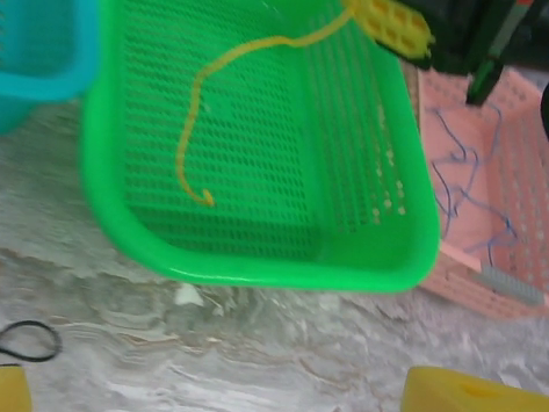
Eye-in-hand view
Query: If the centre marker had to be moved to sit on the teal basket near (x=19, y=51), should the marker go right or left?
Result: left
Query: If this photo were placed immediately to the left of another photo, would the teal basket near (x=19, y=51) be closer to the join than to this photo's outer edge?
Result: no
